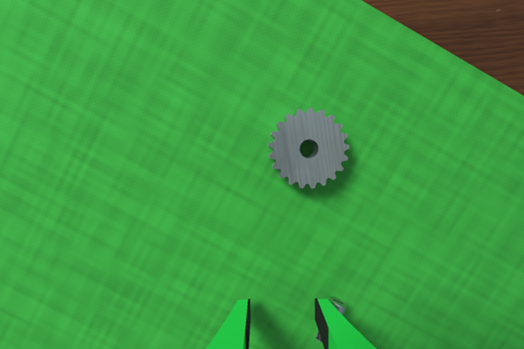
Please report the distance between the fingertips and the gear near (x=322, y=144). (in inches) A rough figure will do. 3 inches
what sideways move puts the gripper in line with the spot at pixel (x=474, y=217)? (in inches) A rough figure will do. right 4 inches
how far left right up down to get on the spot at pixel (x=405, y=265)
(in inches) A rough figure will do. right 3 inches, up 1 inch
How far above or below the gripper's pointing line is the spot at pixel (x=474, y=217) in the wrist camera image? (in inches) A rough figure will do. up 2 inches
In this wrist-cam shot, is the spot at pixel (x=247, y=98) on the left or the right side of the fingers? left
